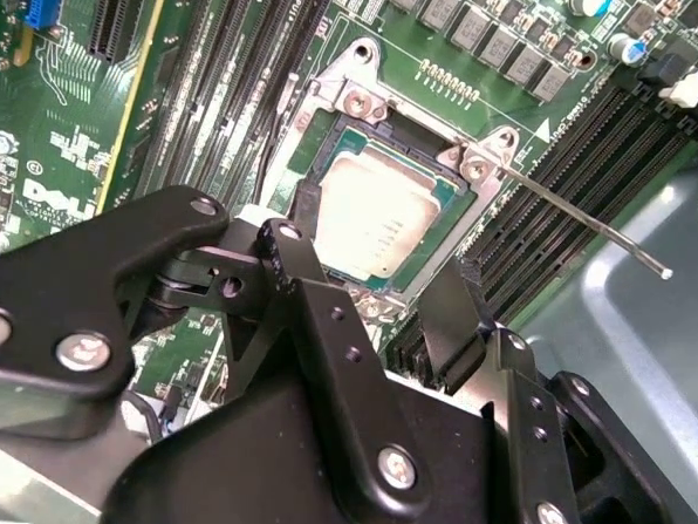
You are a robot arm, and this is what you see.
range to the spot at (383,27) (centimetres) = 13.7
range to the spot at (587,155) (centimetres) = 15.8
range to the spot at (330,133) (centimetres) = 15.3
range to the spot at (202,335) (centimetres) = 20.7
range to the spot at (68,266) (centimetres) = 7.1
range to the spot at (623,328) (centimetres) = 16.5
